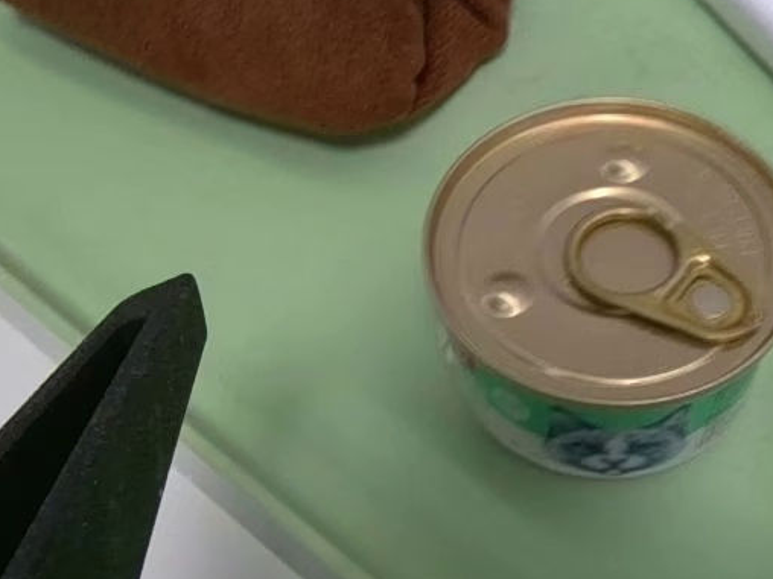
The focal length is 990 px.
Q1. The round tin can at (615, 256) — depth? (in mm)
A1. 175 millimetres

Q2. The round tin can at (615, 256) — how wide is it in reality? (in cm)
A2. 6.5 centimetres

